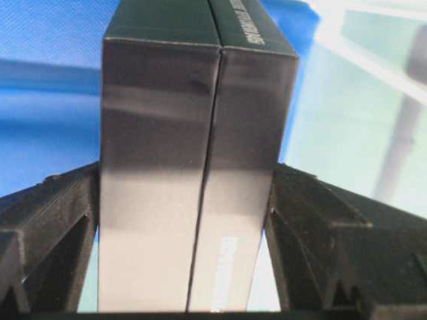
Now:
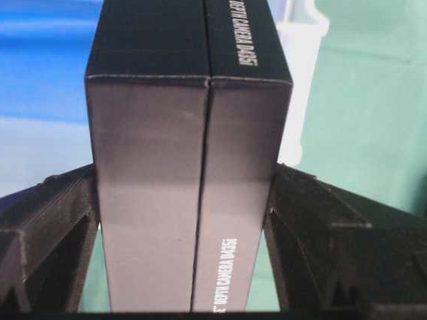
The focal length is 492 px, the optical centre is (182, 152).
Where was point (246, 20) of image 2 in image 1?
moved
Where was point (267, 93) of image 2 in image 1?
moved
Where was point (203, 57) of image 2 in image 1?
moved
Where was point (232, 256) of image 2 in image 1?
moved
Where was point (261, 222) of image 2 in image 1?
moved
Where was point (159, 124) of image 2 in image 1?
moved
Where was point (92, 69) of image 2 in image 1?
moved
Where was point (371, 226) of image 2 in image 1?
on the gripper
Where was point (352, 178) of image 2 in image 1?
out of view
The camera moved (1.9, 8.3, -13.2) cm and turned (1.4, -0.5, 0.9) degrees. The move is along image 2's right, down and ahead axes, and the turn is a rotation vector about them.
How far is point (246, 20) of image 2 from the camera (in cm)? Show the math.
Match in image 1: it moved, so can't triangulate
Estimated depth ≈ 12.8 cm
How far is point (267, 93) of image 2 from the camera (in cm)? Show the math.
Match in image 1: it moved, so can't triangulate
Estimated depth ≈ 11.0 cm
